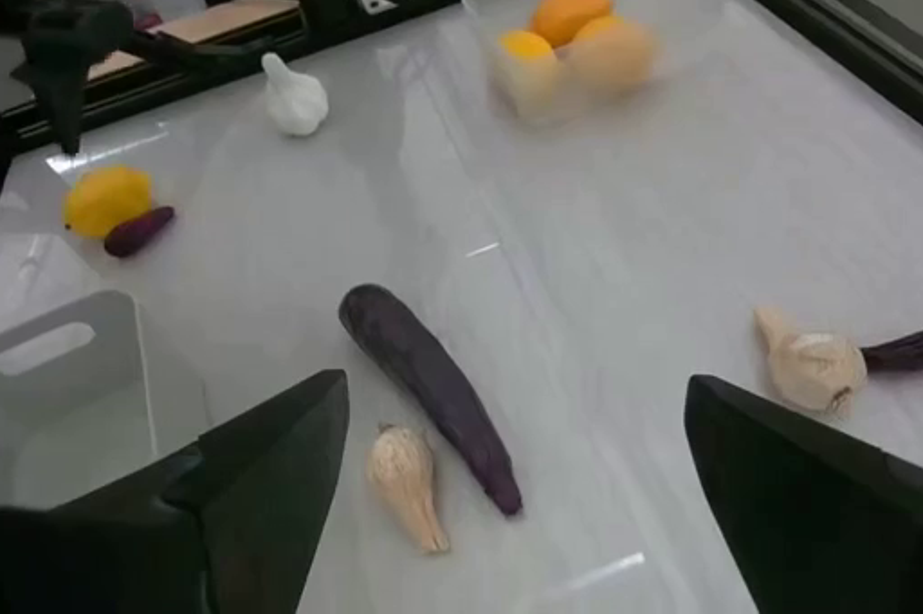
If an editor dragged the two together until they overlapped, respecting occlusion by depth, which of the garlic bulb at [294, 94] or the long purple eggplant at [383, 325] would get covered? The garlic bulb
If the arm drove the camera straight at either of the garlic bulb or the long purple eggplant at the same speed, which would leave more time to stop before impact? The garlic bulb
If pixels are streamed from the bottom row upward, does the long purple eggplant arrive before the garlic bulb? Yes
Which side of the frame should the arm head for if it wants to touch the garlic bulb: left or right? Left
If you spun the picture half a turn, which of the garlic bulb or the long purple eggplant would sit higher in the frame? The long purple eggplant
